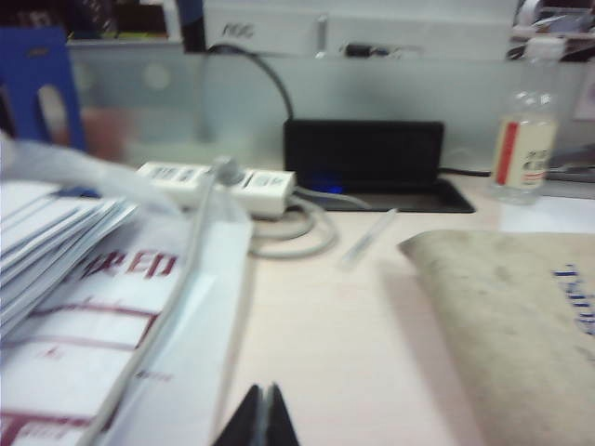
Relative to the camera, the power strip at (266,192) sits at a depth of 19 in.
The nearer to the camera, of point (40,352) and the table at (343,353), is point (40,352).
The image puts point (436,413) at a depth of 11 in.
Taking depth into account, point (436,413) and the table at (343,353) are 3 in apart.
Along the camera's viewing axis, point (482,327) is 11 in out.
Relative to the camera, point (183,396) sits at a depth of 11 in.
